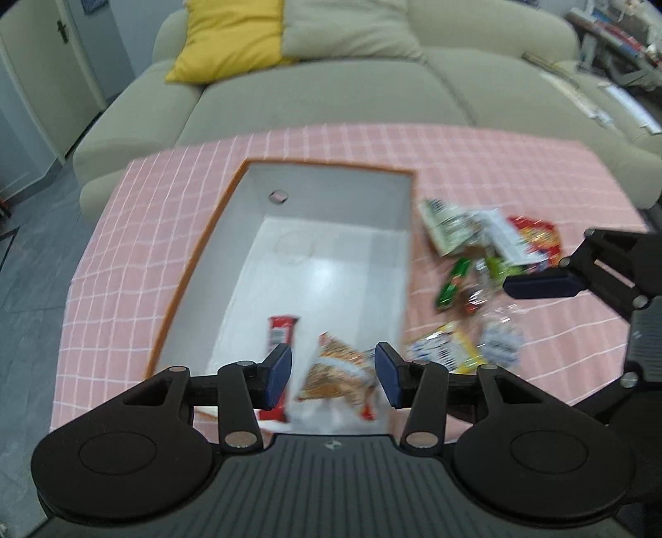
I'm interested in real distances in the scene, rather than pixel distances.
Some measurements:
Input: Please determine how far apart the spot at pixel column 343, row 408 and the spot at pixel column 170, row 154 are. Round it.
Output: Roughly 60 cm.
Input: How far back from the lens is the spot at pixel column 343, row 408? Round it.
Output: The camera is 29 cm from the spot at pixel column 343, row 408.
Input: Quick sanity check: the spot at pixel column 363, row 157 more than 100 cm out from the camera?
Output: no
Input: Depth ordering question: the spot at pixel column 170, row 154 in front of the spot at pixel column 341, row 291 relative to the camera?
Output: no
